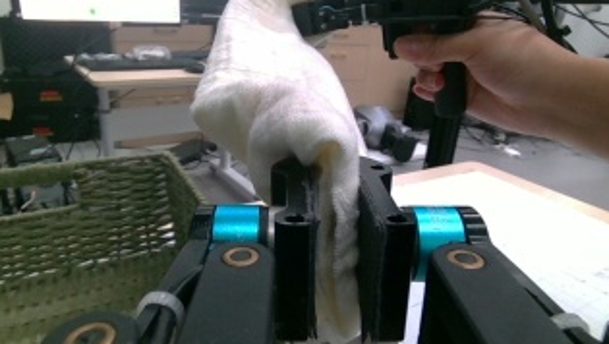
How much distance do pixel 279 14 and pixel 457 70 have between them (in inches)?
5.54

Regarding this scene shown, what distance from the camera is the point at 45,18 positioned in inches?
58.97

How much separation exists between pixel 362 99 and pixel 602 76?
3.251 meters

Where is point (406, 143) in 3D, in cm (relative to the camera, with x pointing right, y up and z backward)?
(63.2, 17.4, -263.6)

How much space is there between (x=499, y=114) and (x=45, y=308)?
0.416 m

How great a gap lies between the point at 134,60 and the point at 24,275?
1402mm

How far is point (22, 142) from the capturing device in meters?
1.638

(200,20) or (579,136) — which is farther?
(200,20)

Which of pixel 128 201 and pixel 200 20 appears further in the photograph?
pixel 200 20

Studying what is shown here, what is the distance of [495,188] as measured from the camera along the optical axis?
0.727 m

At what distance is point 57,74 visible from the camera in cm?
246.1

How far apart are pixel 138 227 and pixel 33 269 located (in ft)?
0.340

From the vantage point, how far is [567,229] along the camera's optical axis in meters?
0.609

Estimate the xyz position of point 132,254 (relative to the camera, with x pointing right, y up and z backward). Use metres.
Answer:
(-0.184, -0.088, -0.441)

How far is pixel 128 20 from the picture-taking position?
164.5cm

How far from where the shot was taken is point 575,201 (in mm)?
740

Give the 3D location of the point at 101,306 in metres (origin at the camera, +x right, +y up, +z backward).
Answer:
(-0.186, -0.123, -0.374)

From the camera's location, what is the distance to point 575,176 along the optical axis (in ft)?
9.253

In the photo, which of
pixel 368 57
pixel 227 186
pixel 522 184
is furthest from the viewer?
pixel 368 57

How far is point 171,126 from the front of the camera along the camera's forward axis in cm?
200.5

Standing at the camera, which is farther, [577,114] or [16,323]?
[16,323]

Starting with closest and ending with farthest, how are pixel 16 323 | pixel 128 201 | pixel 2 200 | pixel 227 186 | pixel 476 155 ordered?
pixel 16 323, pixel 128 201, pixel 2 200, pixel 227 186, pixel 476 155

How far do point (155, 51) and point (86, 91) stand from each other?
41.18 inches
